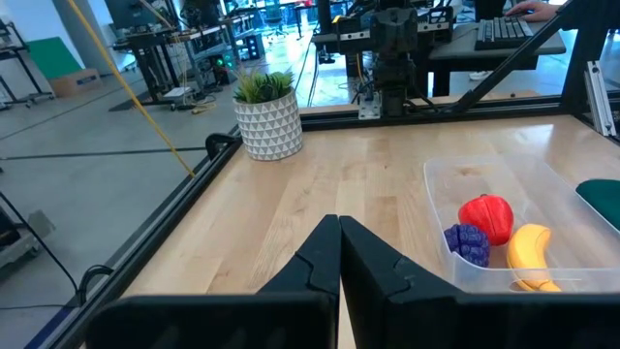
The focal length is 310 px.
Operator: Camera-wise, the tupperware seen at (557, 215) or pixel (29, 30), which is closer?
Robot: the tupperware seen at (557, 215)
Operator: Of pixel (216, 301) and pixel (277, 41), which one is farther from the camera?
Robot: pixel (277, 41)
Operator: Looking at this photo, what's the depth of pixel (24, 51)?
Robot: roughly 4.8 m
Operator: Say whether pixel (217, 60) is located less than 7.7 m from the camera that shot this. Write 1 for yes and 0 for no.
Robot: 1
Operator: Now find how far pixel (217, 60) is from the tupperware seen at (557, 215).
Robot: roughly 5.2 m
